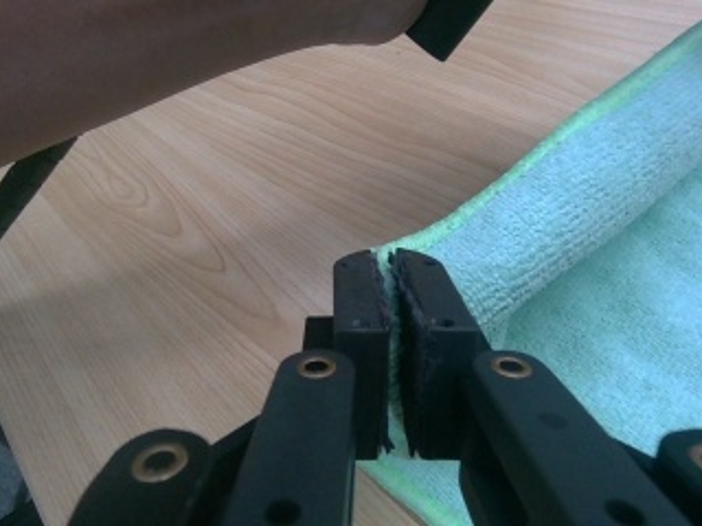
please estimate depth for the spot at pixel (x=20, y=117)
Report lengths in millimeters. Close to 119 mm.
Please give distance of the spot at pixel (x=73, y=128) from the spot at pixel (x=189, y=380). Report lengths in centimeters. ~9.5 cm
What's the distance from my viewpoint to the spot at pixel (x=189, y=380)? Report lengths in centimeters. Maybe 17.7 cm.
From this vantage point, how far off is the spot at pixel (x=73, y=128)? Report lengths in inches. 5.1 in from the camera.
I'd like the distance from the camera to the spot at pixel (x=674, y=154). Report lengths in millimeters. Its depth is about 163 mm.
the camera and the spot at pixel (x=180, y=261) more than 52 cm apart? No
